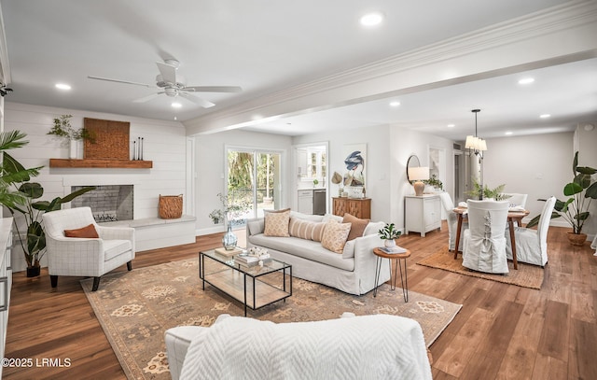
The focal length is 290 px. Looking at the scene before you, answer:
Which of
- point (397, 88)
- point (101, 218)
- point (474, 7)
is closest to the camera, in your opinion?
point (474, 7)

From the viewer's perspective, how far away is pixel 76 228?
3836 mm

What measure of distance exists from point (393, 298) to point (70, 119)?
5546 millimetres

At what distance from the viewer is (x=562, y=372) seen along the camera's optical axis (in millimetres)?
2004

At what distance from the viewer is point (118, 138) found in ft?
17.1

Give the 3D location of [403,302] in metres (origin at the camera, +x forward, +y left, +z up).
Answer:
(3.05, -1.09, -1.16)

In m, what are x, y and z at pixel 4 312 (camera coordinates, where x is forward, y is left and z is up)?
(2.04, 2.05, -0.85)

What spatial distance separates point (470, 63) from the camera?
7.66ft

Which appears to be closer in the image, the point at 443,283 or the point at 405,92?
the point at 405,92

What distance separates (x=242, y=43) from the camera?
2490 millimetres

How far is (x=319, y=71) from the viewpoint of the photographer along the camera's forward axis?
311cm

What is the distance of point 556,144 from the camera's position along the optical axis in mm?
7344

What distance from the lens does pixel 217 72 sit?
3141 millimetres

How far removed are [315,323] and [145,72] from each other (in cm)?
324

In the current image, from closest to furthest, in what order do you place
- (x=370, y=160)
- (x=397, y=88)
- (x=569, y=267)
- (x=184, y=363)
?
(x=184, y=363) < (x=397, y=88) < (x=569, y=267) < (x=370, y=160)

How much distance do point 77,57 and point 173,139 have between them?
315 cm

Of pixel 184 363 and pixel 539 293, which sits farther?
pixel 539 293

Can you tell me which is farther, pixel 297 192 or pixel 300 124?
pixel 297 192

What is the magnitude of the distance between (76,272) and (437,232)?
21.6 feet

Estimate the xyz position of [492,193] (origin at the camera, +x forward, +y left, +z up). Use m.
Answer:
(4.79, -3.17, -0.06)

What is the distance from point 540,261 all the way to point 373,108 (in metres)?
3.24

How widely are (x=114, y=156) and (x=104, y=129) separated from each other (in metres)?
0.48

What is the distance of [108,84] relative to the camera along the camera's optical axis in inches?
140
